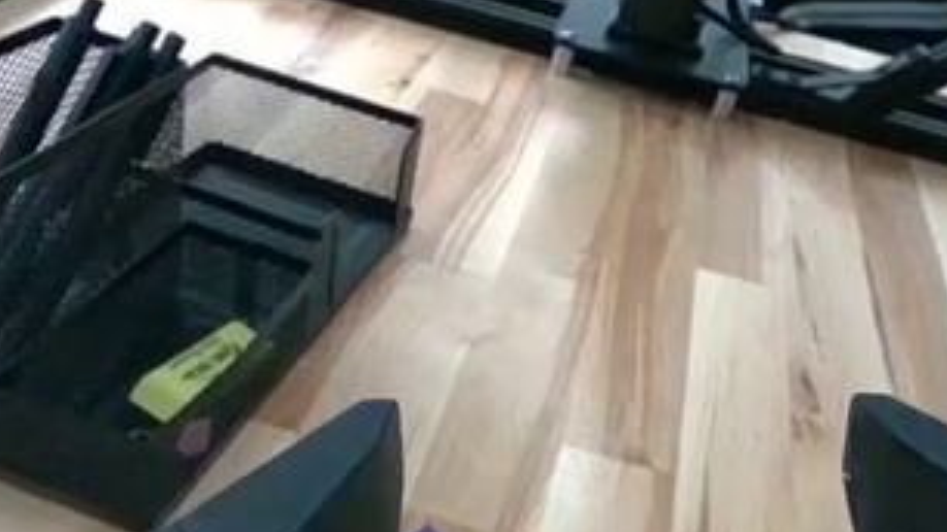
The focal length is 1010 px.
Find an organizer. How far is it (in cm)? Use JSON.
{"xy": [143, 255], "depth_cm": 34.5}
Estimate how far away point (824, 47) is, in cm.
71.3
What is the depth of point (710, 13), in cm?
65.9
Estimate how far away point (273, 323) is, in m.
0.349
